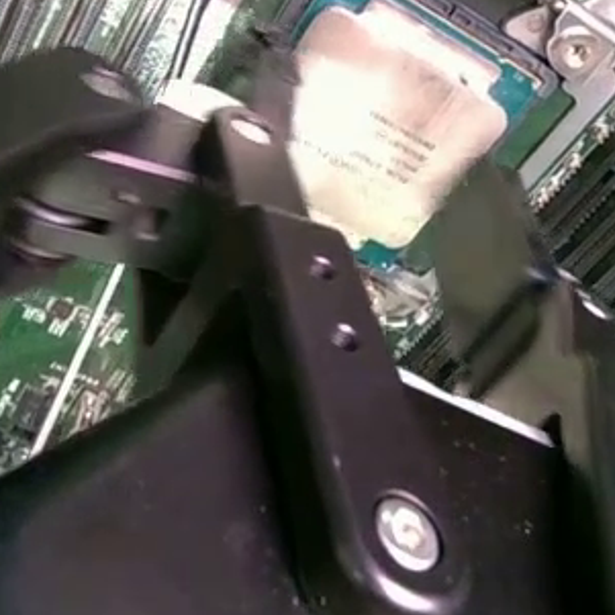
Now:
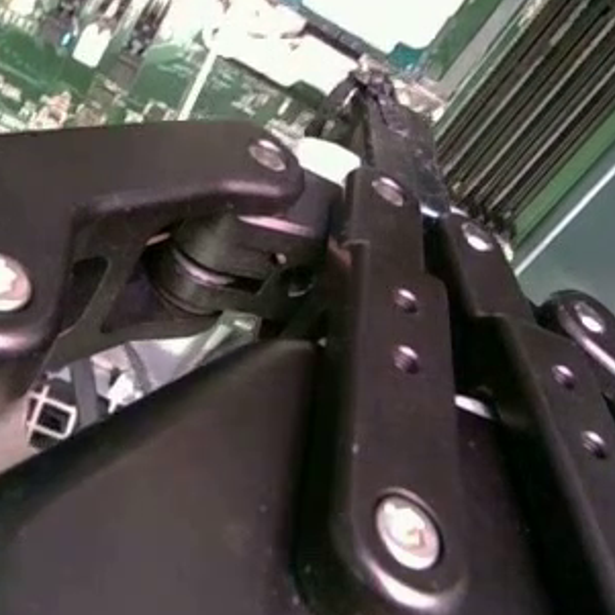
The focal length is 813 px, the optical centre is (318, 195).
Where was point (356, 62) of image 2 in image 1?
hidden
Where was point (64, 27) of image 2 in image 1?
out of view
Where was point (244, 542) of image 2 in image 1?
on the gripper
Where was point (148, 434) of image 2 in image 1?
on the gripper
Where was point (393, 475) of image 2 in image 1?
on the gripper
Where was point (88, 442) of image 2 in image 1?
on the gripper
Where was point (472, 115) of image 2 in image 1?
hidden
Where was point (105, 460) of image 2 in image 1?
on the gripper
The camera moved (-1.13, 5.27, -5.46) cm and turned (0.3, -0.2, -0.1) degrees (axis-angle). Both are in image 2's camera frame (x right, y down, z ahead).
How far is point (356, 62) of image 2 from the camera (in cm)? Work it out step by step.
Match in image 1: hidden, so can't triangulate
Estimated depth ≈ 23.2 cm
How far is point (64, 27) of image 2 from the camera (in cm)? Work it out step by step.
Match in image 1: out of view, so can't triangulate
Estimated depth ≈ 21.2 cm
